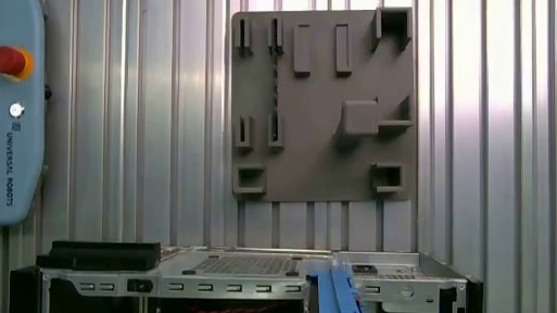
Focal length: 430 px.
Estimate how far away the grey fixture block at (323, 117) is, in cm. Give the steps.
Real span ≈ 21.3 cm
Opposite edges: (321, 11), (325, 200)
Span in the image = √((325 - 321)² + (200 - 11)²) = 189 px
Distance from the camera = focal length · real span / span in the image = 430 · 21.3 / 189 = 48.5 cm
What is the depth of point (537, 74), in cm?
49.0
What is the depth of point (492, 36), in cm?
49.2
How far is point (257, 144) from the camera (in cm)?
48.1
